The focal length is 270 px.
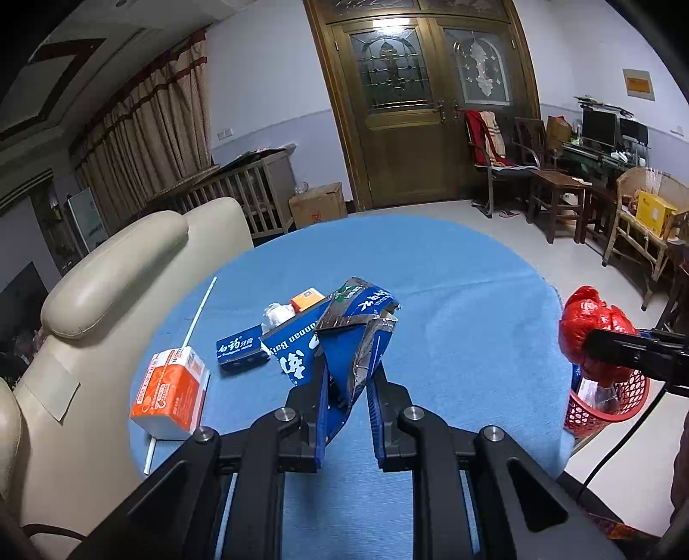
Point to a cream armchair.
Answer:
(108, 276)

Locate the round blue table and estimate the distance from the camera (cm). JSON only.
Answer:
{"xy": [452, 302], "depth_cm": 41.3}

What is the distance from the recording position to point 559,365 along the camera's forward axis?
0.837 ft

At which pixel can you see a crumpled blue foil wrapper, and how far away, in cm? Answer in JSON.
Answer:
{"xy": [345, 328], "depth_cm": 11.0}

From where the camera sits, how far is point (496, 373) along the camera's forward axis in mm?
286

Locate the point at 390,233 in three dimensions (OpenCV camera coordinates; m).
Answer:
(0.123, -0.165, 0.676)

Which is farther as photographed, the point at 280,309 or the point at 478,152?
the point at 478,152

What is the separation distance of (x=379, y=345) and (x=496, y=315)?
343 mm

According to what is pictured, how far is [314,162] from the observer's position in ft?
7.895

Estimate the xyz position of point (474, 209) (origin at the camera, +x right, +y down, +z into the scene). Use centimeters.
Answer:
(124.4, -82.7, 219.4)

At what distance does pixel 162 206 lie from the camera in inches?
81.85

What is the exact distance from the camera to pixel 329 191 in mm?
2204

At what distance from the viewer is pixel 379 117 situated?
2.106m

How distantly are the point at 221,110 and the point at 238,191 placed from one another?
1.160 meters

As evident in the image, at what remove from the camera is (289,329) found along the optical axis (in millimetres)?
147

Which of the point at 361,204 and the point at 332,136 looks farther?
the point at 361,204

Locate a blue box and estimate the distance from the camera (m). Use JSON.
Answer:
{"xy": [239, 347], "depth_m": 0.383}

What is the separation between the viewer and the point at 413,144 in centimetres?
223.4

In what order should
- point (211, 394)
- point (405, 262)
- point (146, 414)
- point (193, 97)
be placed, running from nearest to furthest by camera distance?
point (146, 414), point (211, 394), point (405, 262), point (193, 97)

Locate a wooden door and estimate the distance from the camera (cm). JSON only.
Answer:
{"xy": [431, 108], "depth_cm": 197.6}

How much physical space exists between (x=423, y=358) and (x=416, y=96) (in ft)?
8.593

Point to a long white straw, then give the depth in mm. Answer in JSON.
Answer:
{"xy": [200, 312], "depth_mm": 566}

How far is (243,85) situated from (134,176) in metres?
1.862
